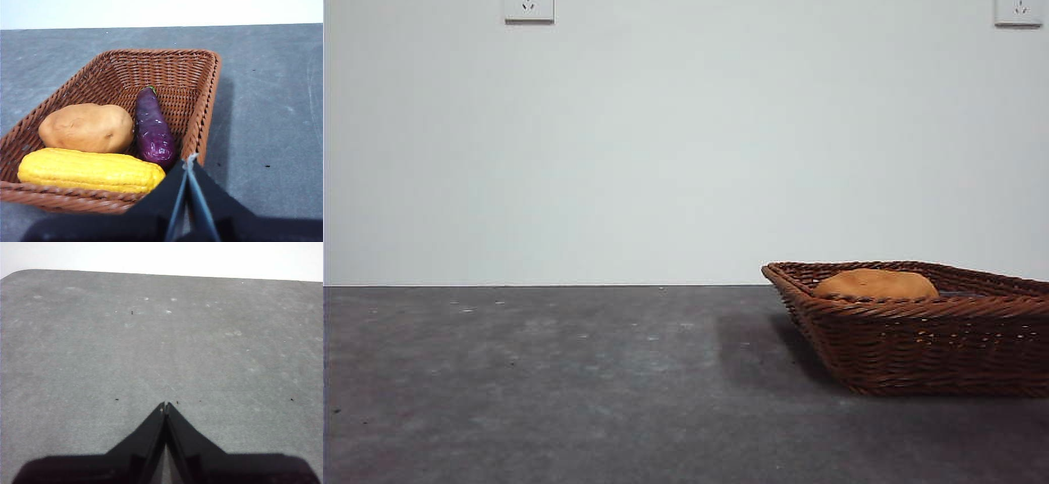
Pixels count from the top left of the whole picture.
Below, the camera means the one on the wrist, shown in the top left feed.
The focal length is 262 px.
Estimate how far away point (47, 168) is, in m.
0.224
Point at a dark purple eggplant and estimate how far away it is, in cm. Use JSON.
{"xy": [154, 133], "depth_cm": 25.7}
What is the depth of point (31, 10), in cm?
73.6
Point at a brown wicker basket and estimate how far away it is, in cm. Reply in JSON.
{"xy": [175, 74], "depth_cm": 41.1}
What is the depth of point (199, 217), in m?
0.094
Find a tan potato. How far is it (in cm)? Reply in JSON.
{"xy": [85, 127], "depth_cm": 24.9}
